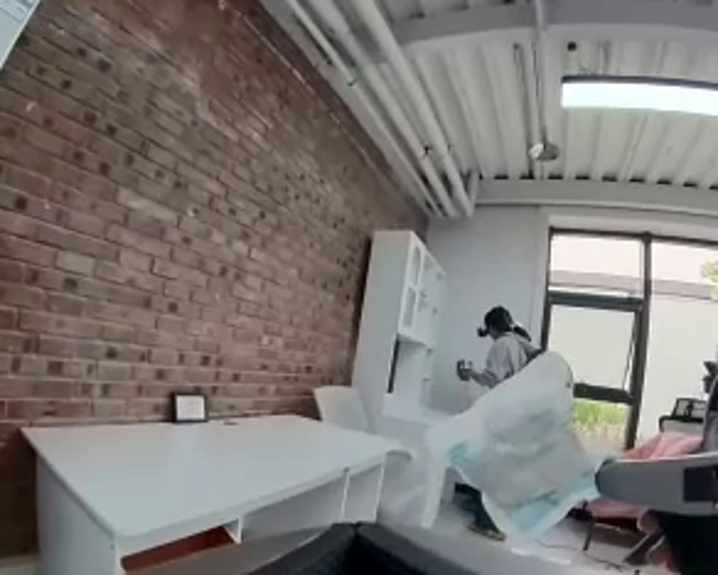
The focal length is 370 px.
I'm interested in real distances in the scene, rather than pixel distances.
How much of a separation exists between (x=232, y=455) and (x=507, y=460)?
3.088 ft

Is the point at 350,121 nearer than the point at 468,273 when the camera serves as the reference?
Yes

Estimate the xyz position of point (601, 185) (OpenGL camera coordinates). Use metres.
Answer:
(2.210, 1.002, -3.104)

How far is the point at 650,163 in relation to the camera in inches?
105.58

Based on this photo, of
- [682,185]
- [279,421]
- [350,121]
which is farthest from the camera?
[682,185]

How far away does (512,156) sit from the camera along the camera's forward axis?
3093mm

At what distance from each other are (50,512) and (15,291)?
1.827 ft

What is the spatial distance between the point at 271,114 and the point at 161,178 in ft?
2.244

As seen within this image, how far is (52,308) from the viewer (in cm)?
84.4

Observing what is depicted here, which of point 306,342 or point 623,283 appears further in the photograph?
point 623,283

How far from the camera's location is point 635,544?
198.7 cm

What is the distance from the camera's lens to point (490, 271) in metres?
3.391

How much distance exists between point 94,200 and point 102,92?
32.9 centimetres

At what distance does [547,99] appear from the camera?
2.152 meters

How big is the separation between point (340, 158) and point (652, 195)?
285.0 centimetres

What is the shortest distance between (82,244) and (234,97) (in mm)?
858

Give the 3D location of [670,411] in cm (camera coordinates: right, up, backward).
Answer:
(289.1, -104.2, -271.9)

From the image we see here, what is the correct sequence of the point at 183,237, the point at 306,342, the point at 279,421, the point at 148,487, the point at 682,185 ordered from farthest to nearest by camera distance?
the point at 682,185, the point at 306,342, the point at 279,421, the point at 183,237, the point at 148,487

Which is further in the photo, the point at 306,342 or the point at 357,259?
the point at 357,259

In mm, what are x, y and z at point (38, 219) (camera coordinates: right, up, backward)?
(-833, 207, -807)

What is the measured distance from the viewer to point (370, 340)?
7.534 feet

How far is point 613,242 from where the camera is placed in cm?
334.0

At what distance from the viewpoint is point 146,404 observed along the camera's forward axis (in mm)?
1097
